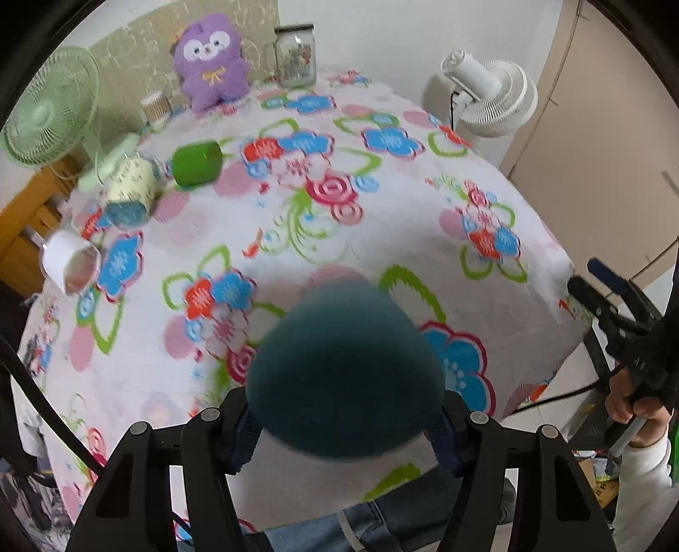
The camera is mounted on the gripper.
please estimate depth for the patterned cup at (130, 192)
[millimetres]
192
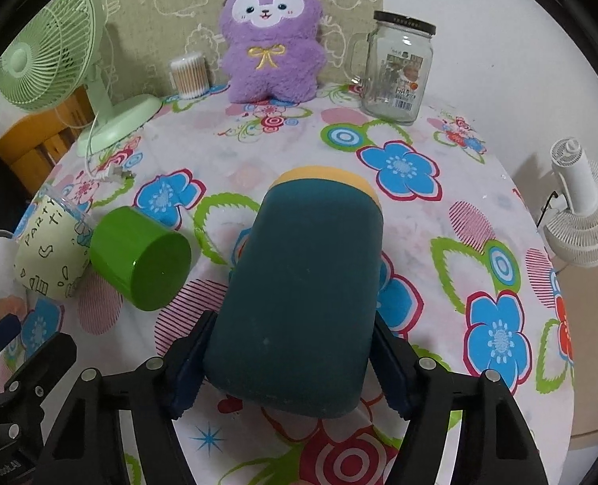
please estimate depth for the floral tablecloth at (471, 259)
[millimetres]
151
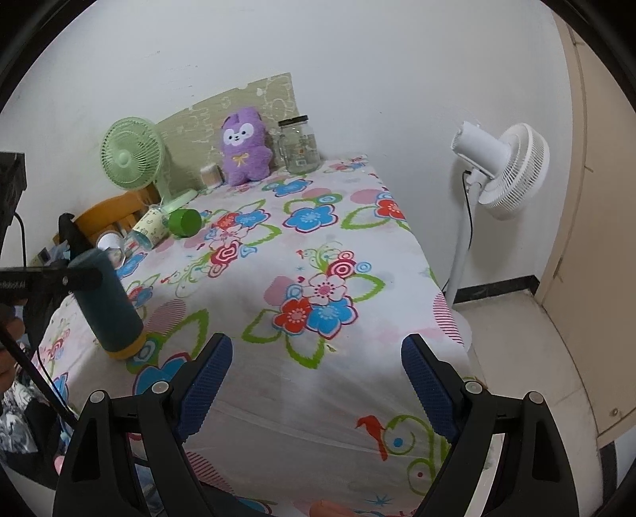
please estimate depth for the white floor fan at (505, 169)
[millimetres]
427
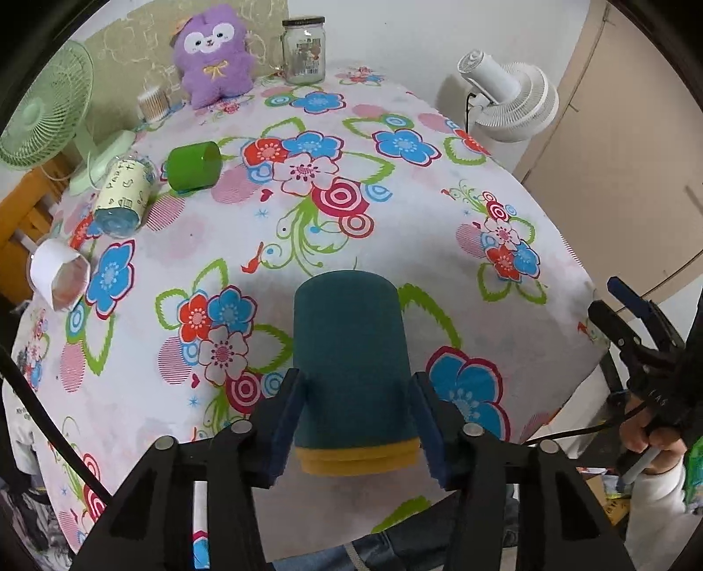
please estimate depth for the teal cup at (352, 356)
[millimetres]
123
